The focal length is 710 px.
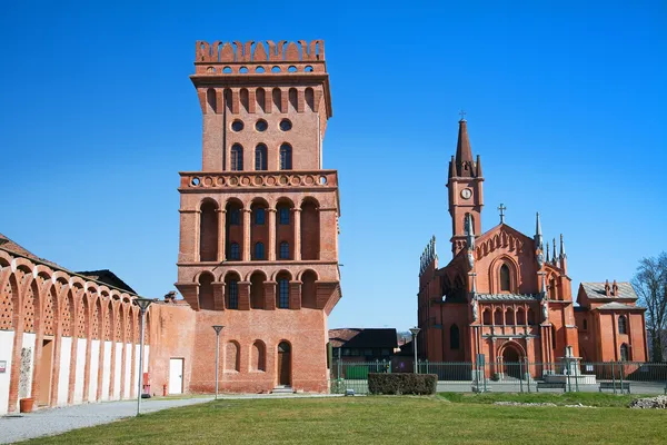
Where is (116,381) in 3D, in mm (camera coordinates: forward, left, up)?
(35281, 10747, -7833)

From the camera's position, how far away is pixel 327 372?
43875 mm

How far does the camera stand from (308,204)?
149 feet

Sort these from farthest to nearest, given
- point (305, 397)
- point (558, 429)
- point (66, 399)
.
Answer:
1. point (305, 397)
2. point (66, 399)
3. point (558, 429)

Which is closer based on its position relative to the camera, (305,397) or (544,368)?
(305,397)

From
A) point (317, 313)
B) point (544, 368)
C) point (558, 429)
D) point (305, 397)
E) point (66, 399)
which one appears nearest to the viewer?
point (558, 429)

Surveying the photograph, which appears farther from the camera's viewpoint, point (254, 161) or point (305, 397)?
point (254, 161)

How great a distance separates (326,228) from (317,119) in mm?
7740

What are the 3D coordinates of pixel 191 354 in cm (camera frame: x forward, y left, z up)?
(4306, 855, -795)

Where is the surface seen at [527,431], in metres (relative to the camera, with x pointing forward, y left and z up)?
(19.41, -5.28, -5.67)

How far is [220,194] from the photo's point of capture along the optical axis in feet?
146

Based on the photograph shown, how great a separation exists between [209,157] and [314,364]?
1504 centimetres

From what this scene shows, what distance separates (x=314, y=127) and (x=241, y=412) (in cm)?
2505

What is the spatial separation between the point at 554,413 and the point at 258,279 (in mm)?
22573

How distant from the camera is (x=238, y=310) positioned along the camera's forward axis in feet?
144

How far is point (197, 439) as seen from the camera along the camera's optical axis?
55.5 feet

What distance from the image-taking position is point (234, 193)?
146 ft

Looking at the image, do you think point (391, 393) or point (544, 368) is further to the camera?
point (544, 368)

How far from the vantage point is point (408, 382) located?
123ft

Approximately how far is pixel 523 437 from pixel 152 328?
85.4 feet

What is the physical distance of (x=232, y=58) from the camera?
47281 mm

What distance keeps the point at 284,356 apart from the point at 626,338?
160 feet

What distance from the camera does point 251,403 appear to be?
3138 centimetres
